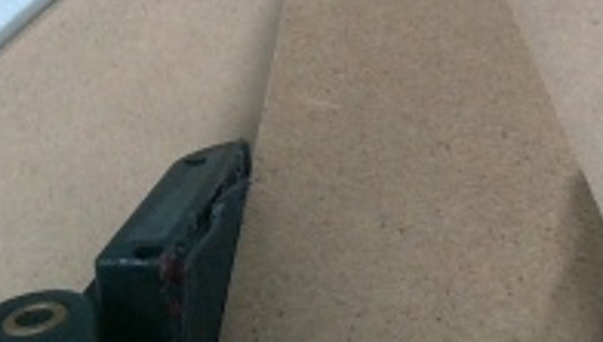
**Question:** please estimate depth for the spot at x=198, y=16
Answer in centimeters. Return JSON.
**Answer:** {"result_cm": 19.6}

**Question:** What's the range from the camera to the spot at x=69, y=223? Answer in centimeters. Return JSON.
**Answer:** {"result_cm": 17.6}

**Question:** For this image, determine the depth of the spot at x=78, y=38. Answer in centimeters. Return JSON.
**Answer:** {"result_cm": 19.8}

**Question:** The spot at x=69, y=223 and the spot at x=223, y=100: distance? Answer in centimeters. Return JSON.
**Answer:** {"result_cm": 5.0}

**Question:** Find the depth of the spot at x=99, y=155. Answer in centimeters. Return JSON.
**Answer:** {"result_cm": 18.2}

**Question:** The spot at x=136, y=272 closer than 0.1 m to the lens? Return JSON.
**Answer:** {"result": true}

